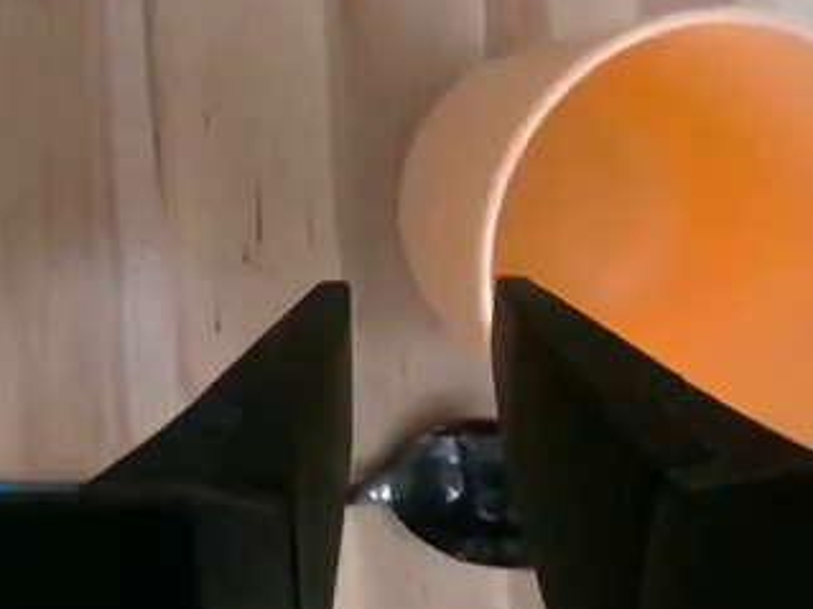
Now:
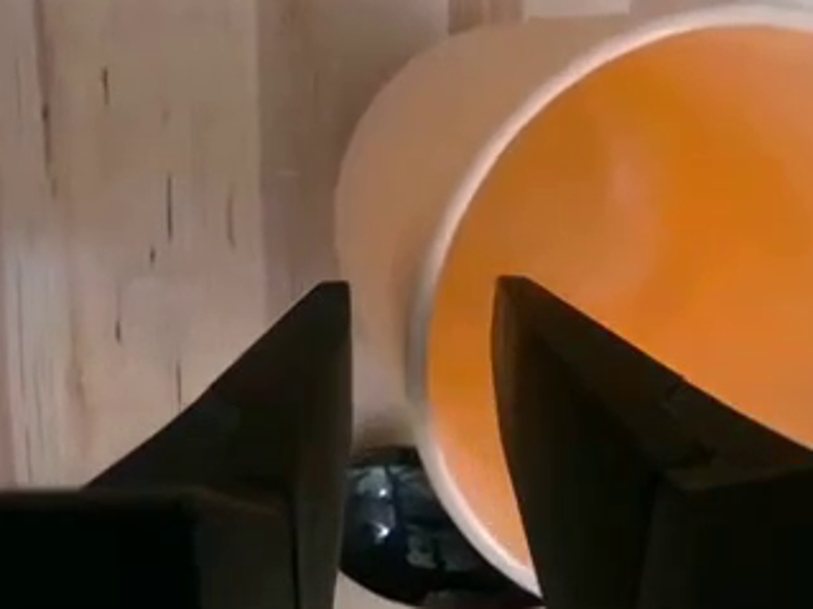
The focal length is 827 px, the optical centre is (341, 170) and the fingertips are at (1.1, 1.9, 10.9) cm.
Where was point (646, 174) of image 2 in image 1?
[652, 167]
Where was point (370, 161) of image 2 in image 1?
[427, 167]
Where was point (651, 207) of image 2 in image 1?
[667, 200]
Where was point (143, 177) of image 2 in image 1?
[237, 189]
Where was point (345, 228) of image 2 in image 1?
[406, 226]
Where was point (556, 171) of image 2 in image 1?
[578, 169]
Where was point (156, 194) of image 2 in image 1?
[248, 204]
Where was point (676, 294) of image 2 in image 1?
[687, 276]
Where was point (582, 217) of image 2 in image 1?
[604, 210]
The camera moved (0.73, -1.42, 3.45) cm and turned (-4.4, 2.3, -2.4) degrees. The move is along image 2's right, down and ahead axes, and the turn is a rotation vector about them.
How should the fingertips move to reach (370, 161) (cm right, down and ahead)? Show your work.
Same point in image 1: (427, 167)
Lens distortion: small
Corrected for the turn = (427, 167) rotated by (4.4, -2.3, 2.4) degrees = (395, 106)
Disparity in y = 106 - 161 = -55 px
Pixels from centre = 106 - 170 = -64 px
Depth = (focal length × move down - pixels from centre × move ahead) / disparity = (827 × (-1.42) - (-64) × 3.45) / (-55) = (-1174.34 - (-220.8)) / (-55) = -953.54 / (-55) = 17.3 cm
Right of the camera = (x - centre x) × depth / focal length = (370 - 341) × 17.3 / 827 = 0.6 cm
Down from the camera = (y - centre y) × depth / focal length = (161 - 170) × 17.3 / 827 = -0.2 cm
From the fingertips = (right, down, depth) - fingertips = (0.6, -0.2, 17.3) - (1.1, 1.9, 10.9) = (-0.5, -2.1, 6.4) cm
Between the fingers? no
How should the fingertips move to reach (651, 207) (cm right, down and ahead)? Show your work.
Same point in image 1: (667, 200)
Lens distortion: small
Corrected for the turn = (667, 200) rotated by (4.4, -2.3, 2.4) degrees = (629, 149)
Disparity in y = 149 - 207 = -58 px
Pixels from centre = 149 - 170 = -21 px
Depth = (focal length × move down - pixels from centre × move ahead) / disparity = (827 × (-1.42) - (-21) × 3.45) / (-58) = (-1174.34 - (-72.45)) / (-58) = -1101.89 / (-58) = 19.0 cm
Right of the camera = (x - centre x) × depth / focal length = (651 - 341) × 19.0 / 827 = 7.1 cm
Down from the camera = (y - centre y) × depth / focal length = (207 - 170) × 19.0 / 827 = 0.9 cm
From the fingertips = (right, down, depth) - fingertips = (7.1, 0.9, 19.0) - (1.1, 1.9, 10.9) = (6.0, -1.0, 8.1) cm
Between the fingers? no
